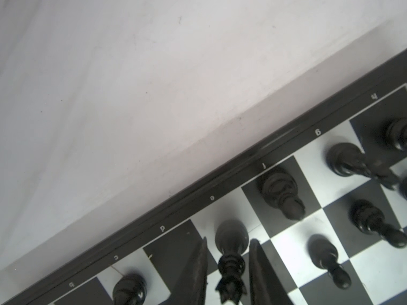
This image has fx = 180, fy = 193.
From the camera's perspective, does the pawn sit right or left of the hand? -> Right.
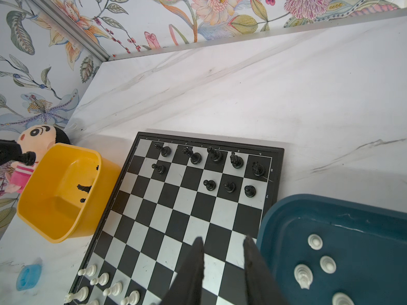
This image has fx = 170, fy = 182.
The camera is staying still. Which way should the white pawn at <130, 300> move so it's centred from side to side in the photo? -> Right.
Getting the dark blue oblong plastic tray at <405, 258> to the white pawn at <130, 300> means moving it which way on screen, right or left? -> Left.
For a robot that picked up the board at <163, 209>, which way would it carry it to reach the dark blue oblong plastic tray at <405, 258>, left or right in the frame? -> Right.
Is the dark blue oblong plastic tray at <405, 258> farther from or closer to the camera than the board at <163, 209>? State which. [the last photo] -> Closer.
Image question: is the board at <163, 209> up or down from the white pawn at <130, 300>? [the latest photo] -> Up.
